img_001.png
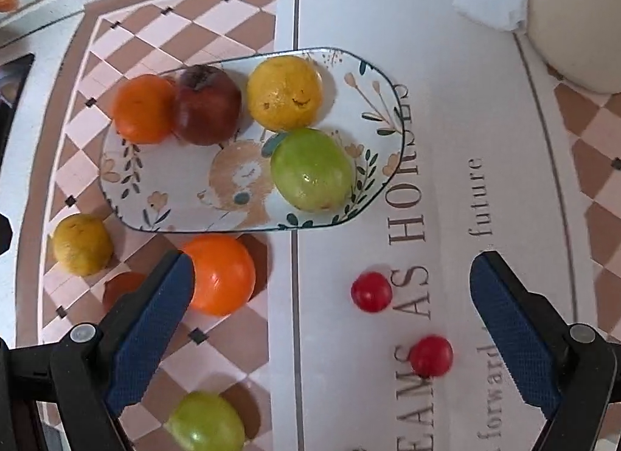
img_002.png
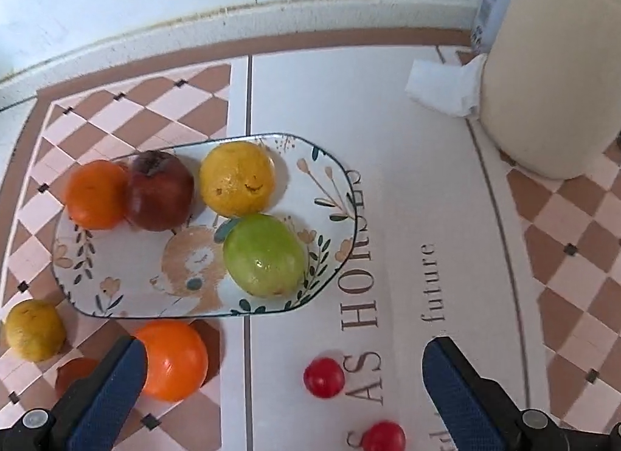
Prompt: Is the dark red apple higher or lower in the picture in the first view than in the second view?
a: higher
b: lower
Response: a

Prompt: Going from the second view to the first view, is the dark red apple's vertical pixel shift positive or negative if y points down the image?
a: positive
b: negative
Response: b

